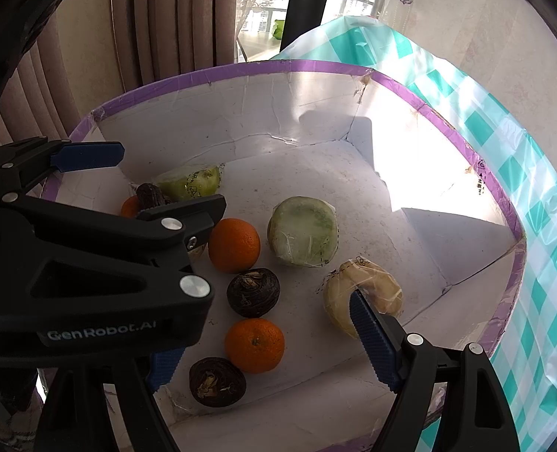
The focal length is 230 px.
Question: When you look at this photo, can you tell me which of the two, the spot at 163,368 or the spot at 349,401, is positioned farther away from the camera that took it?
Answer: the spot at 349,401

Question: When you look at this photo, can you tell me which of the two, the spot at 239,337 or the spot at 432,197, is positioned farther away from the camera that took it?
Answer: the spot at 432,197

Question: When you look at this photo, can you tell me which of the two, the spot at 472,221 or the spot at 297,62, is positioned farther away from the camera that took it?
Answer: the spot at 297,62

Question: Camera distance of the spot at 351,373 (cm)?
Answer: ~12.4 cm

Question: Measure the straight-line distance from the spot at 239,337 to the spot at 163,368. [cm]
Answer: ~7.7 cm

